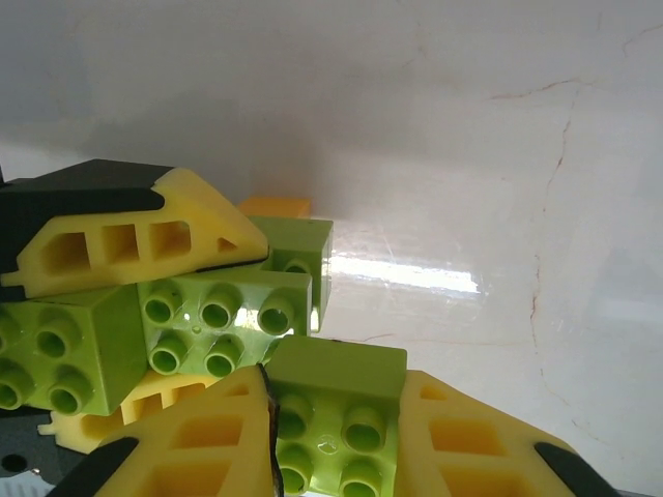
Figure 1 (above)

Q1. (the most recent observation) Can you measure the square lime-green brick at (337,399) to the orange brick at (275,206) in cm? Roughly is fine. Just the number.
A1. 12

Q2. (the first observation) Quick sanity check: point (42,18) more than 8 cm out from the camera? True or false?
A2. True.

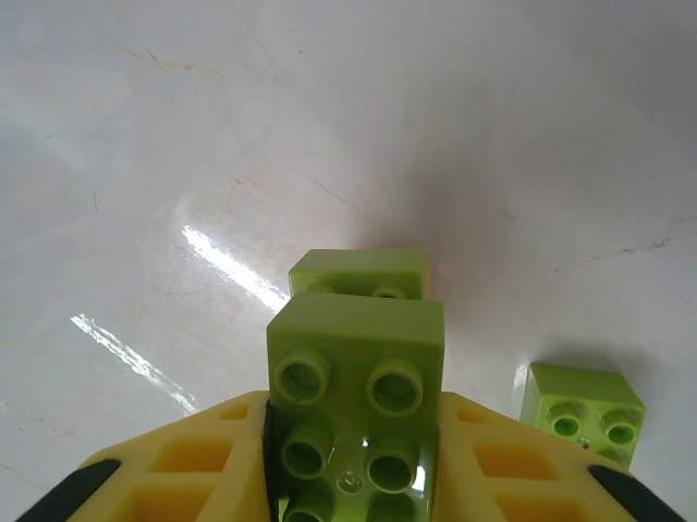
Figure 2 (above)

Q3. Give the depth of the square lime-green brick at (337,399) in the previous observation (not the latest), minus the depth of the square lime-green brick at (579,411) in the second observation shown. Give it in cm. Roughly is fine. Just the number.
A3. -6

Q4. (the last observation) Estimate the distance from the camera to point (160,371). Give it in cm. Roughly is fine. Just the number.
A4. 20

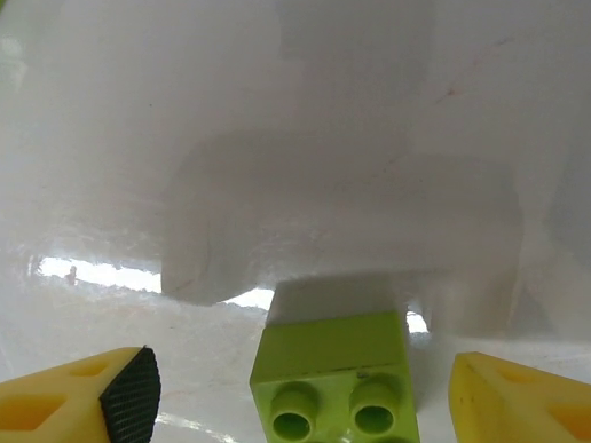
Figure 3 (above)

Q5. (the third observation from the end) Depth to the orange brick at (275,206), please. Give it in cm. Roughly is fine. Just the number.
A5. 19

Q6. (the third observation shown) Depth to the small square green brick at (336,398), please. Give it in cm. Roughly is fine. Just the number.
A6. 9

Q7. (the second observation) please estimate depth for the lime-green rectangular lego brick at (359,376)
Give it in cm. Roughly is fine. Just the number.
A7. 8

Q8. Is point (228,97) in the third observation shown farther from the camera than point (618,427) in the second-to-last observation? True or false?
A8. False.

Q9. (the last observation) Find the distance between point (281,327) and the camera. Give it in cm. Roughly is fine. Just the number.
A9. 10

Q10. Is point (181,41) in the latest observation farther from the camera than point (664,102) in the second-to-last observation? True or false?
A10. False.

